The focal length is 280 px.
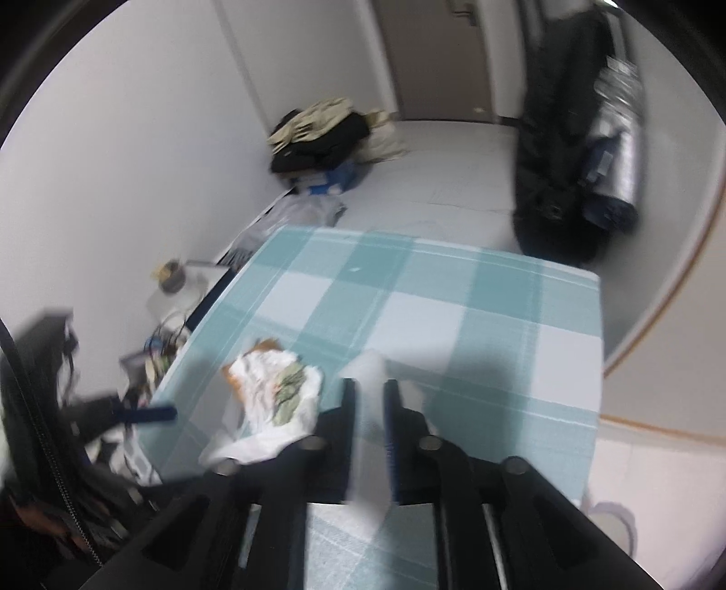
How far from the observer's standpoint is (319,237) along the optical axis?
1.161 feet

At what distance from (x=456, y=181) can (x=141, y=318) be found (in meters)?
1.443

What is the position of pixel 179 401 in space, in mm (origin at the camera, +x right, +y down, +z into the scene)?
(-212, 99, 254)

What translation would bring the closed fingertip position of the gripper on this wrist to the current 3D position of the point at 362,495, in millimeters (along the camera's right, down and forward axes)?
(-4, 92, 40)

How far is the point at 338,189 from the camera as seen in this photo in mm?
1250

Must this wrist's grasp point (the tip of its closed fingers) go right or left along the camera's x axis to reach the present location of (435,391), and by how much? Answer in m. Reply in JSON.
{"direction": "right", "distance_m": 0.051}

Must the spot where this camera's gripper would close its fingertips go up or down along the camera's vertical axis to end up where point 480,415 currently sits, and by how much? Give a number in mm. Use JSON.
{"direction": "down", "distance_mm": 37}

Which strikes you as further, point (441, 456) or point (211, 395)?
point (211, 395)

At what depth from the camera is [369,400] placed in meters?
0.203

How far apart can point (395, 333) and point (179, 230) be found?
1.008 metres

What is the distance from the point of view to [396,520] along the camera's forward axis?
5.99 inches

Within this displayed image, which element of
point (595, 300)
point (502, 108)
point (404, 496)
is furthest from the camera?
point (502, 108)

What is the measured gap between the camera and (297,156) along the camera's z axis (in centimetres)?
102.9

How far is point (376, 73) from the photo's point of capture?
5.178 ft

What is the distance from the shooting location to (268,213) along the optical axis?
1.074 meters

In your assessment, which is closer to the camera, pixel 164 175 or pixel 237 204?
pixel 164 175

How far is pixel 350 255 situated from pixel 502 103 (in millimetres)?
2120

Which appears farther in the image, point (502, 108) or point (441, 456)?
point (502, 108)

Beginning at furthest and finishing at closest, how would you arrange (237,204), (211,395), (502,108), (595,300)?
1. (502,108)
2. (237,204)
3. (211,395)
4. (595,300)

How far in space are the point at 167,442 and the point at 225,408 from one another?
0.093 m

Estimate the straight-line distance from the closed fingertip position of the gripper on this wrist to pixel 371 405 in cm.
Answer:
8.0

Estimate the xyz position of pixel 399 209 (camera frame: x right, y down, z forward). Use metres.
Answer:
(0.136, -0.437, 1.109)

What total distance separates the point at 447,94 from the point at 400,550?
240.7 cm

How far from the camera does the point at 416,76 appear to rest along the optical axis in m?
1.540

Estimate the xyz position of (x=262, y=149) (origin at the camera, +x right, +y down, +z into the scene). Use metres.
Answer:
(-0.481, -0.757, 1.068)

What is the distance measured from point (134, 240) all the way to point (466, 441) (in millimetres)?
1083

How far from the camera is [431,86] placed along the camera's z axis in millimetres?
1574
